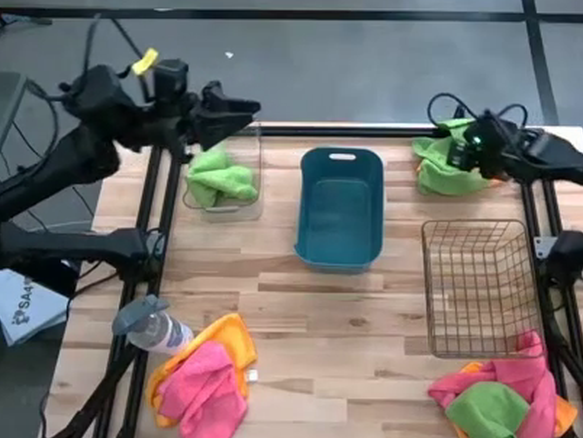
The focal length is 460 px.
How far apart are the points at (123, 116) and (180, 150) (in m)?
0.103
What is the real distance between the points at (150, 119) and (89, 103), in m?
0.082
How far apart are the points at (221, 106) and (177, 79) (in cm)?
7.6
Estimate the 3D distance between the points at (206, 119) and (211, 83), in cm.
10.5
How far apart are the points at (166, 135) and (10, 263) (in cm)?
39.8
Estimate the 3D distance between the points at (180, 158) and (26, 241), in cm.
38.0
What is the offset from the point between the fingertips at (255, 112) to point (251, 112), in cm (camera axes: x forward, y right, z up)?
2.1, -1.0, 0.4
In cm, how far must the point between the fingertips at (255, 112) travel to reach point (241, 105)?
3.3
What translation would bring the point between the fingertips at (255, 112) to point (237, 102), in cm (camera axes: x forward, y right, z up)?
1.7, -3.0, 1.8
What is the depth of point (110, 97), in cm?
57.5
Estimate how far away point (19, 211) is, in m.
0.666
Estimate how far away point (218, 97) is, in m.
0.657
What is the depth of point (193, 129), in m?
0.600
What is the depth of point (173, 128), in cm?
55.9
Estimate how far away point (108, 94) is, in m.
0.569
